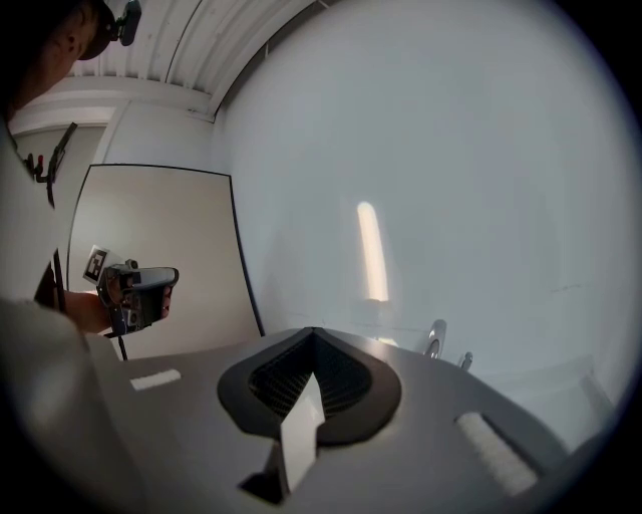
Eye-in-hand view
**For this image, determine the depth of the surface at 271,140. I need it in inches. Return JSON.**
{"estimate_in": 25.5}

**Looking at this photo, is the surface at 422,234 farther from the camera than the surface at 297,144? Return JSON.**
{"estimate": false}

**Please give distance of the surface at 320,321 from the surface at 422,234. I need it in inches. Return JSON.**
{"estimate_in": 17.2}

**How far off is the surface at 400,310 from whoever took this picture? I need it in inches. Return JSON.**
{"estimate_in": 13.8}

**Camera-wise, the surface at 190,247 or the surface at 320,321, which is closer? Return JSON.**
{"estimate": "surface at 320,321"}

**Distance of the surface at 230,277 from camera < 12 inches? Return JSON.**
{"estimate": false}

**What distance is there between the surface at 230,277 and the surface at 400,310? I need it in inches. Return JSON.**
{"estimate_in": 31.7}

